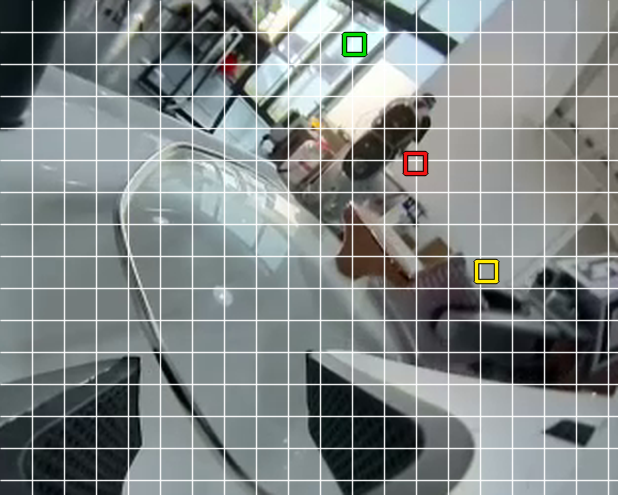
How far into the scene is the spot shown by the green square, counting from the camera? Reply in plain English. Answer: Roughly 3.94 metres from the viewpoint.
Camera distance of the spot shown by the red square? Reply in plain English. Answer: The depth is 3.49 metres.
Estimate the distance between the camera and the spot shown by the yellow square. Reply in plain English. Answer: Close to 3.28 metres.
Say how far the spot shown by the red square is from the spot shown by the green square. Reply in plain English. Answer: I'd say 2.10 metres.
